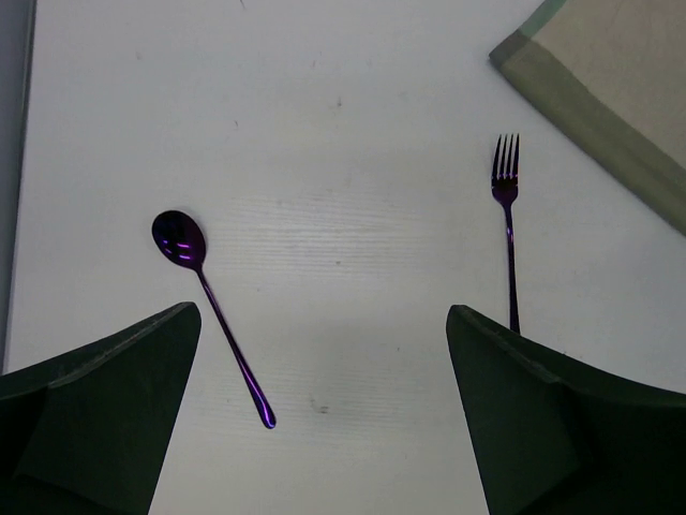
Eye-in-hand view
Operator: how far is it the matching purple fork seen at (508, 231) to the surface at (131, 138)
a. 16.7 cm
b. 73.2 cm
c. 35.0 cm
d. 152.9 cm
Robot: c
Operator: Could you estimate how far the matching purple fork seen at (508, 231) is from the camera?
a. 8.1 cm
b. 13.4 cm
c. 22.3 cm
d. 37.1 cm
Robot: d
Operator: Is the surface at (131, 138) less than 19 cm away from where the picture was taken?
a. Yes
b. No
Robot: b
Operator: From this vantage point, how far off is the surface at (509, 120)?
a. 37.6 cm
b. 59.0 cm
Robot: a
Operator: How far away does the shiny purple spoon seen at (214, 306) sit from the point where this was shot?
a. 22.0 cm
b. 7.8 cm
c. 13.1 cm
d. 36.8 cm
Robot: d
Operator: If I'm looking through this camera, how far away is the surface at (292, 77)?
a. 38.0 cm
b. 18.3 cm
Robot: a
